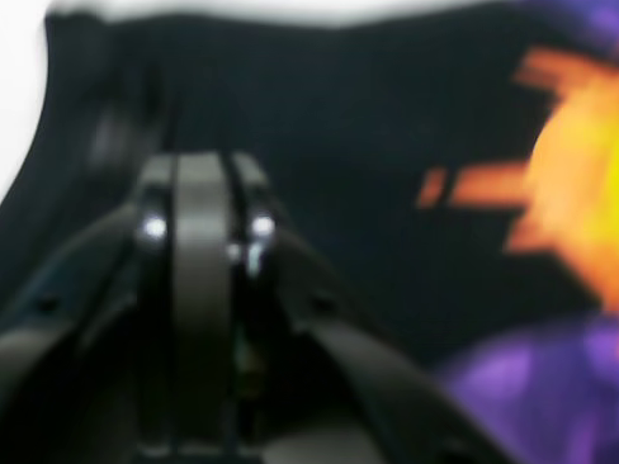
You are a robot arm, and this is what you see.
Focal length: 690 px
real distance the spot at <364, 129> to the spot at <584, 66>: 3 in
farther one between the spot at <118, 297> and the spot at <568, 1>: the spot at <568, 1>
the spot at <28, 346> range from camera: 3 in
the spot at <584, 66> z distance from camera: 10 in
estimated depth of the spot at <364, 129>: 10 in
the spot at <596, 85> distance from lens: 10 in
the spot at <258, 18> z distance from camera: 12 in
